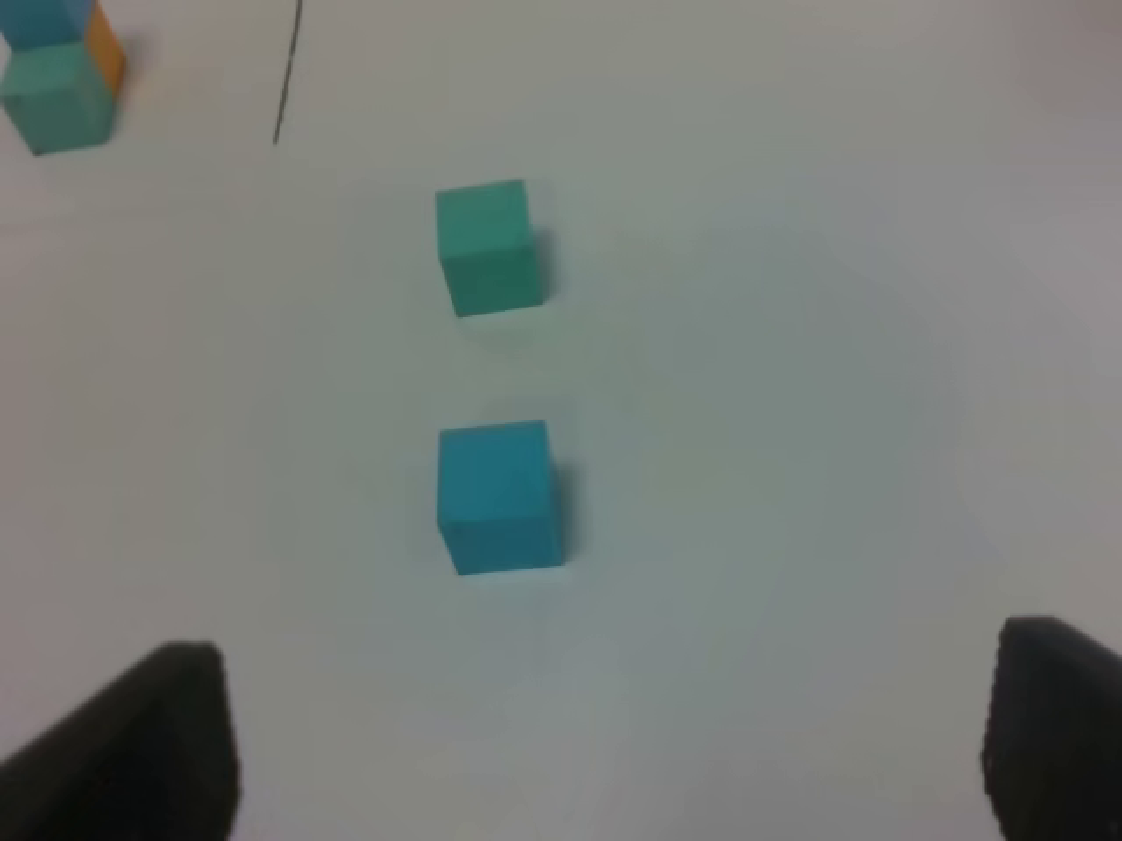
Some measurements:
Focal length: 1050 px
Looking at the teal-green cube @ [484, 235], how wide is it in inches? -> 1.6
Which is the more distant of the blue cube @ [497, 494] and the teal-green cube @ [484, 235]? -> teal-green cube
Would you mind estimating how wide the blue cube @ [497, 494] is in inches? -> 1.6
